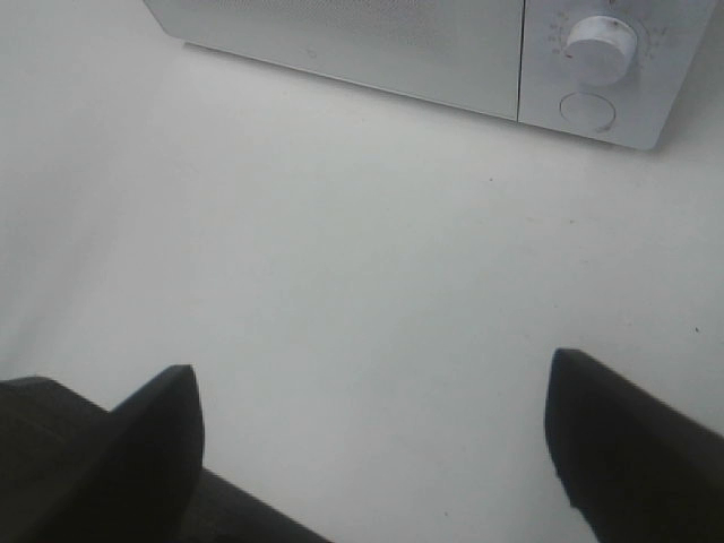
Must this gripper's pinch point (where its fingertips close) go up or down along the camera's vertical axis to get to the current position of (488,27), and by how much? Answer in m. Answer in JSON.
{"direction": "up", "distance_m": 0.167}

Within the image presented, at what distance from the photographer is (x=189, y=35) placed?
51.5 centimetres

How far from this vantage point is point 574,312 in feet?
1.207

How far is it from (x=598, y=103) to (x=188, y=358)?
0.325 meters

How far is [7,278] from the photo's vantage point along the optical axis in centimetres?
47.5

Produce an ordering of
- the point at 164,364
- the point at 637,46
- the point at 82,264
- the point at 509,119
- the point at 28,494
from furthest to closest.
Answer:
the point at 82,264 > the point at 509,119 > the point at 637,46 > the point at 164,364 > the point at 28,494

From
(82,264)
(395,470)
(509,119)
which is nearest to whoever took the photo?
(395,470)

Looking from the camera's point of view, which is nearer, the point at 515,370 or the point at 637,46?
the point at 637,46

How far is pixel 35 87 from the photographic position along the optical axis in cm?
56.7

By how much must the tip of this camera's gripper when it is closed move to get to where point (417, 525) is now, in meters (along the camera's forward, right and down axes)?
(0.213, 0.032, 0.129)

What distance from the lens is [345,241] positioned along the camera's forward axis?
1.383 feet

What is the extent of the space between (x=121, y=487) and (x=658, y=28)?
1.029ft

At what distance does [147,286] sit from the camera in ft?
1.452

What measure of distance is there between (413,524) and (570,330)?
15.3 centimetres

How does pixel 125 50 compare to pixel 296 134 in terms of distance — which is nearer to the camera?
pixel 296 134

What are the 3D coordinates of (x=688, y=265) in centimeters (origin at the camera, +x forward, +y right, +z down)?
(36.8, 21.0, 0.9)

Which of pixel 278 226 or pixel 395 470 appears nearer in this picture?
pixel 395 470

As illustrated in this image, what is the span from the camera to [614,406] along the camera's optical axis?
10.0cm

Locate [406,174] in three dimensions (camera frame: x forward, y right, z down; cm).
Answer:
(43.5, 3.4, -5.9)

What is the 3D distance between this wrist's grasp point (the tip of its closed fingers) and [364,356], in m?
0.263

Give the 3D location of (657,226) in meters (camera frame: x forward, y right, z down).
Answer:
(0.383, 0.198, -0.016)

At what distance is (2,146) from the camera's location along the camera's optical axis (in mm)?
540

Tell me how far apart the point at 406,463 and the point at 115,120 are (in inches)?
15.73

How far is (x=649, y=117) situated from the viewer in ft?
1.137

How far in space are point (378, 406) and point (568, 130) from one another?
22.6cm

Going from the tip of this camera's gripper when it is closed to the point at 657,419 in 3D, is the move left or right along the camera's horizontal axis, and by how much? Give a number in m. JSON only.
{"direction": "right", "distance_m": 0.049}

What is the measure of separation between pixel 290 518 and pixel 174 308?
0.175m
